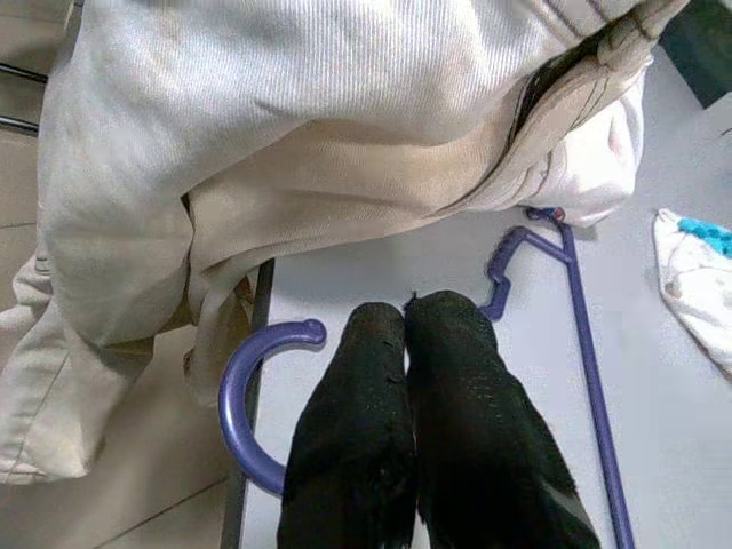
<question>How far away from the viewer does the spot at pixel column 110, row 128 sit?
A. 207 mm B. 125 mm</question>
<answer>B.</answer>
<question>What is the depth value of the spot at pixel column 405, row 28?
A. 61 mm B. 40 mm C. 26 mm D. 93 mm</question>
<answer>D.</answer>
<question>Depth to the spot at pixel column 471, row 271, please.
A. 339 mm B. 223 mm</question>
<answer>B.</answer>
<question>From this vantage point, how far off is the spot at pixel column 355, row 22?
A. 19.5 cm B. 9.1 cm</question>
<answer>B.</answer>
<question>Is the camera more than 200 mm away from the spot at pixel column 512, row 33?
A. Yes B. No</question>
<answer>B.</answer>
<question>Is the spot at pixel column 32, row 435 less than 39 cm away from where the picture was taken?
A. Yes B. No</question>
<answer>A.</answer>
